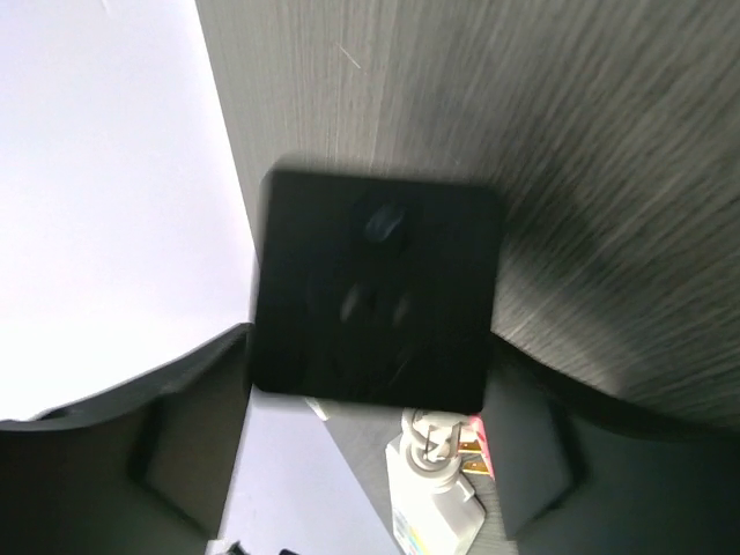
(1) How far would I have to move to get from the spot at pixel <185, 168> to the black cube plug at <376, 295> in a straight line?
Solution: About 399 mm.
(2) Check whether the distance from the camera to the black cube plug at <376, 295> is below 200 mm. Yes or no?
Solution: yes
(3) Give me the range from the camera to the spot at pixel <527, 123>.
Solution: Roughly 120 mm.
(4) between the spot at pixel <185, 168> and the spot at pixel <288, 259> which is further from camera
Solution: My answer is the spot at pixel <185, 168>.
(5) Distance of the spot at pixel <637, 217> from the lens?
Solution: Roughly 105 mm from the viewpoint.
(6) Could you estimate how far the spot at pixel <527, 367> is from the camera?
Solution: I'd estimate 99 mm.
